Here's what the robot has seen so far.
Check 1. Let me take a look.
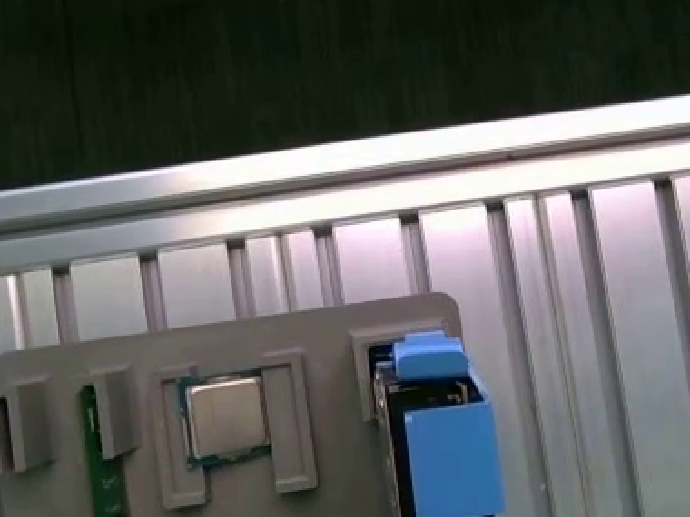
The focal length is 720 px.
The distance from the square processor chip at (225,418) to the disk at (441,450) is 163mm.
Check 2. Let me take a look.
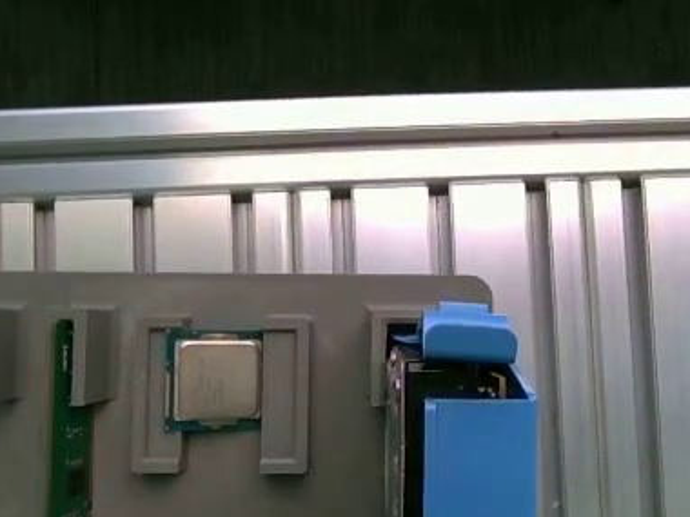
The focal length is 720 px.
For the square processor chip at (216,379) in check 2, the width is 33mm.
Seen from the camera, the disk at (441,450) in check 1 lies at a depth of 164mm.
